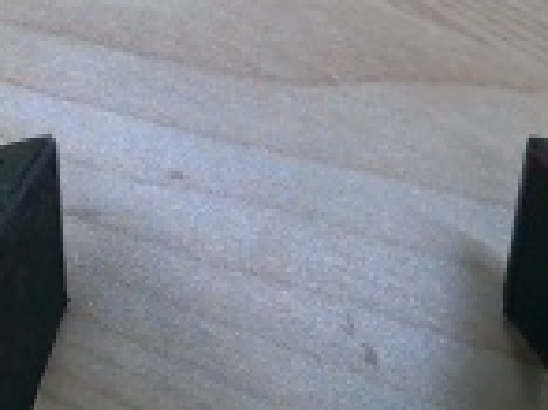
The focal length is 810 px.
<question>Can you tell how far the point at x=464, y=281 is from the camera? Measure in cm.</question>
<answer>around 11.1 cm</answer>
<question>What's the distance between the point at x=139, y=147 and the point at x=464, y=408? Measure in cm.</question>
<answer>around 5.6 cm</answer>
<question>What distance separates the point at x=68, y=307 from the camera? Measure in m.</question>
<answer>around 0.106 m</answer>
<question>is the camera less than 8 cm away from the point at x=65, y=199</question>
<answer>no</answer>
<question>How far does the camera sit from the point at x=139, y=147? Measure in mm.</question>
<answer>around 117 mm</answer>
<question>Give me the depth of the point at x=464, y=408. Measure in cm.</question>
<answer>around 10.4 cm</answer>
